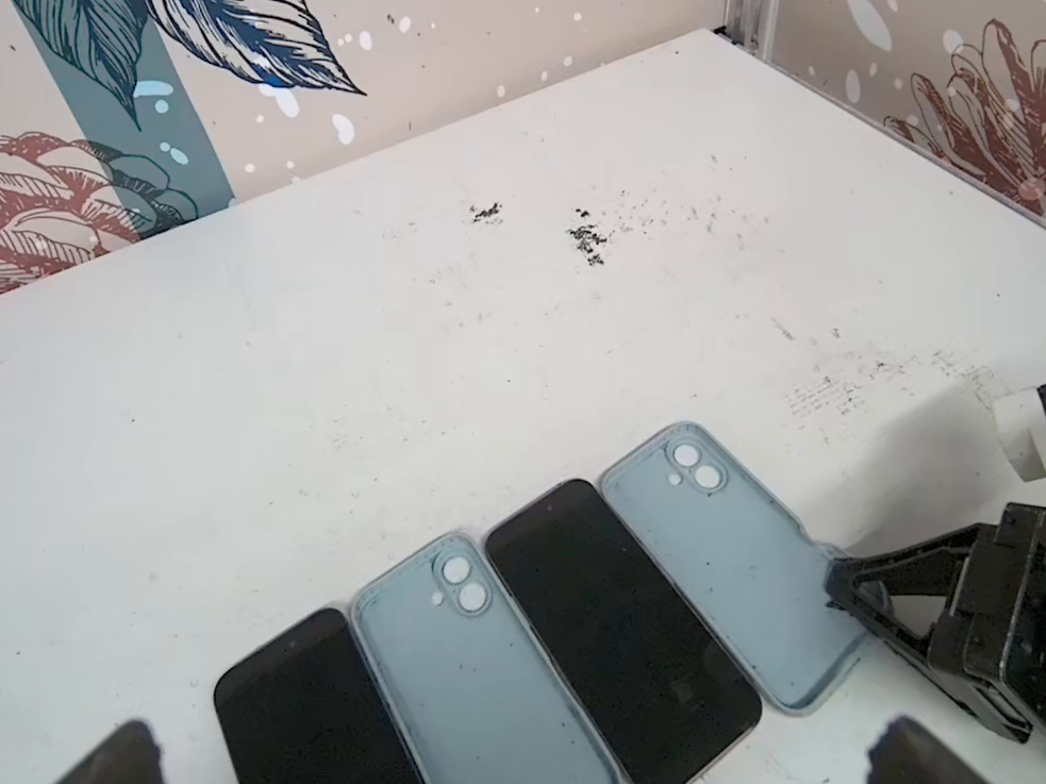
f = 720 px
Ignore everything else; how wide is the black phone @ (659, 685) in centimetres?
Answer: 7.1 cm
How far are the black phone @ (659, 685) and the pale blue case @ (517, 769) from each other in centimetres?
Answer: 7.6 cm
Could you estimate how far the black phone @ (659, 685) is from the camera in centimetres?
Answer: 34.5 cm
